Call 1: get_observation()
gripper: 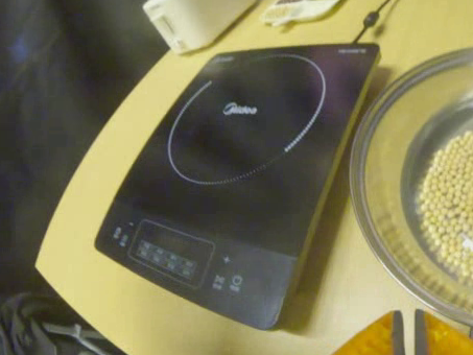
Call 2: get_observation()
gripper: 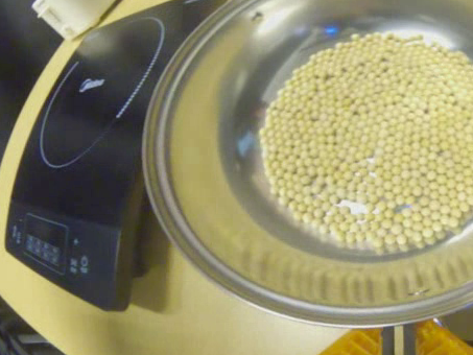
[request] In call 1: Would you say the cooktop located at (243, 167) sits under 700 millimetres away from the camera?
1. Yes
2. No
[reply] 1
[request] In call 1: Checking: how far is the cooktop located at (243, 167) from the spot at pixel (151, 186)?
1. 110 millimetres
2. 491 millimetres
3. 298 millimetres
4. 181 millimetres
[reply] 1
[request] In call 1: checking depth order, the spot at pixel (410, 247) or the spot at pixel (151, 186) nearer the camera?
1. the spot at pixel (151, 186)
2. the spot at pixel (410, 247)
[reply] 2
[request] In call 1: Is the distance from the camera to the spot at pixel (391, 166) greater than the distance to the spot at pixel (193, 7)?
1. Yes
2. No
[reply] 2
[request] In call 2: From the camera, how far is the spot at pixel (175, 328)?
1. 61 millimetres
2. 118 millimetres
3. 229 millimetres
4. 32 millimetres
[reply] 3
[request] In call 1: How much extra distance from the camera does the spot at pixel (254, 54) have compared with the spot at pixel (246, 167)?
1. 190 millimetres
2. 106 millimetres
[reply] 2
